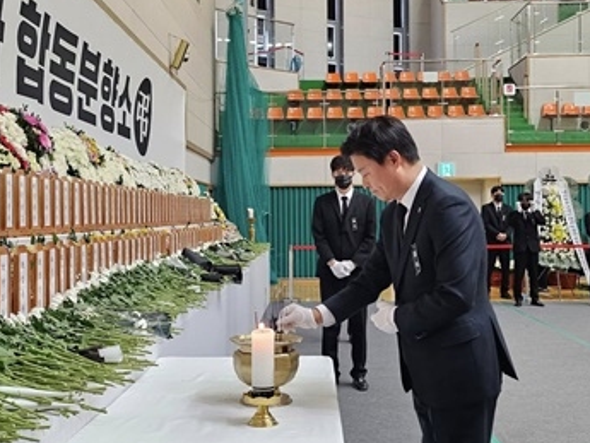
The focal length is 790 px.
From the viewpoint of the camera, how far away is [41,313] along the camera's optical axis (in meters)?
2.23

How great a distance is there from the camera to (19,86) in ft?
11.9

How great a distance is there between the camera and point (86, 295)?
2.73 meters

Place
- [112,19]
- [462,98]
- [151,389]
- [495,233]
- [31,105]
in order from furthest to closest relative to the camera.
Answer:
[462,98] > [495,233] > [112,19] > [31,105] > [151,389]

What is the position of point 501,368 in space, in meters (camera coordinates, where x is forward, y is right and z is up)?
(2.08, 0.54, -0.38)

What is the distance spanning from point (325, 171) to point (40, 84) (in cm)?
938

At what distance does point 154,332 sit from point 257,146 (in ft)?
28.9

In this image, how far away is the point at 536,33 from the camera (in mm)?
13662

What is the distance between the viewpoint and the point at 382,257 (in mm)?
2333

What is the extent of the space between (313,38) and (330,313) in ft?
48.0

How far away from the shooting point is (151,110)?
22.2 ft

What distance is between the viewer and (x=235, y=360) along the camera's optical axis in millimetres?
1842

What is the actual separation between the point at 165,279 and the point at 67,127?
3.19ft

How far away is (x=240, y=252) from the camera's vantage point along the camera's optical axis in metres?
6.38

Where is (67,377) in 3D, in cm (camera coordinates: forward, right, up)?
(160, -46, -31)

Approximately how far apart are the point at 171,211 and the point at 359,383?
1681 mm

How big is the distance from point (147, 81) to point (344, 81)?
8.21m

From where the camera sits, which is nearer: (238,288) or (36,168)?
(36,168)

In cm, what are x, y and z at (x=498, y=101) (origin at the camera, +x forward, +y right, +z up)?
(1325, 343, 202)

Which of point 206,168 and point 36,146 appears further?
point 206,168

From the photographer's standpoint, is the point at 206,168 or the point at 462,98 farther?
the point at 462,98

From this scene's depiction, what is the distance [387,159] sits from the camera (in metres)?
2.01

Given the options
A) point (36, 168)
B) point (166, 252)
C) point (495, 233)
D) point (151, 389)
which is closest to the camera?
point (151, 389)
